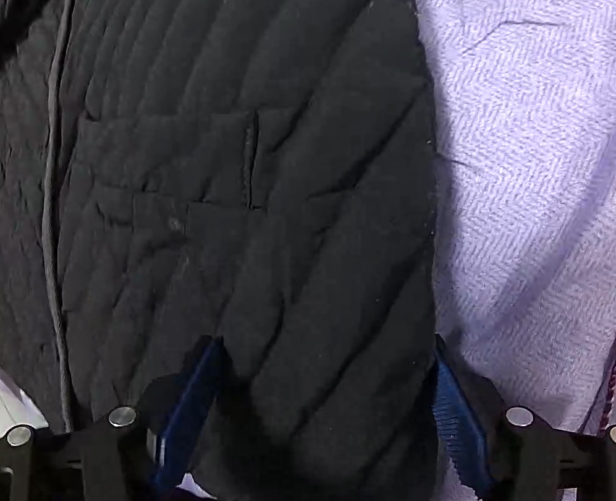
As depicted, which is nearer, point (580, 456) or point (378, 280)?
point (580, 456)

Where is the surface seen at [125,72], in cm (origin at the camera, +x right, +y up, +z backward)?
(-8.0, 7.7, -14.1)

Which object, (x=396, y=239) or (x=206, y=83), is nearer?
(x=396, y=239)

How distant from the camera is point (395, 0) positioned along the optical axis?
9.3 centimetres

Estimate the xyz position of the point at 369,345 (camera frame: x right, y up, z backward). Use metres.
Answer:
(0.016, -0.025, -0.099)

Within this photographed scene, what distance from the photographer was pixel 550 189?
79 millimetres

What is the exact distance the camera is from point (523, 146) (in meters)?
0.08

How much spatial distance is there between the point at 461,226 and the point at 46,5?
12.57 inches

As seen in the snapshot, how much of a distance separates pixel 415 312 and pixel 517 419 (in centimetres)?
3.8

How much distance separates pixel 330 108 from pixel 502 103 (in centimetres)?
4.6

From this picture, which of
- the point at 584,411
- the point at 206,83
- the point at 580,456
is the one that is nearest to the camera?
the point at 580,456

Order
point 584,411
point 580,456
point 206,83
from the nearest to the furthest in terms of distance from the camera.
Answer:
1. point 580,456
2. point 584,411
3. point 206,83

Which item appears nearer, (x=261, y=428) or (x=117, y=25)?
(x=261, y=428)

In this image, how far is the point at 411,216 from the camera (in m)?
0.09

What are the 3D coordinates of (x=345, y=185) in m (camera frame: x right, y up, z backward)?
(0.010, 0.017, -0.101)

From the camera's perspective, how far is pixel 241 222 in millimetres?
117

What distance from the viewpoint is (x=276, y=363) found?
0.11m

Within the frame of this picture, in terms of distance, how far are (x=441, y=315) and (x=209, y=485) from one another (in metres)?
0.10

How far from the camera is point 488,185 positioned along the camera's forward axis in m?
0.09

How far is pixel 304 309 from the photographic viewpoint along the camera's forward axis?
0.10 metres

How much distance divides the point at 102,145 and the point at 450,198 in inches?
5.74

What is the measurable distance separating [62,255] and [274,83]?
15.1cm

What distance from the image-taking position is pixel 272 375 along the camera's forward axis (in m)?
0.11
